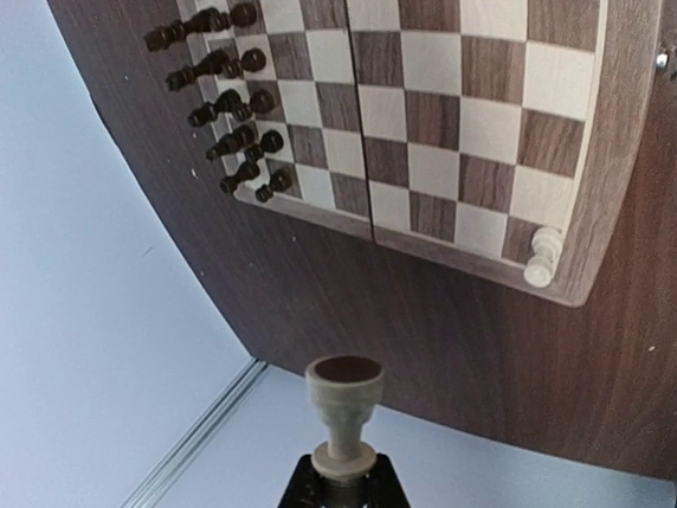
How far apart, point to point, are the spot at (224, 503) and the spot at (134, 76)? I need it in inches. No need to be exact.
Just about 24 in.
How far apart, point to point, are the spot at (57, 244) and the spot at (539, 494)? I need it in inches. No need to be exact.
Just about 27 in.
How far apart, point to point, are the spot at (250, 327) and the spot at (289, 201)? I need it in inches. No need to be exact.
Just about 14 in.
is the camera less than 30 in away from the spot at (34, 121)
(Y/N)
Y
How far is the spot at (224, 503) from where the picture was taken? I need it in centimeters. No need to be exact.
About 52 cm from the camera.
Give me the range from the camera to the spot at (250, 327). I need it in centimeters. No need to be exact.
It's 61 cm away.
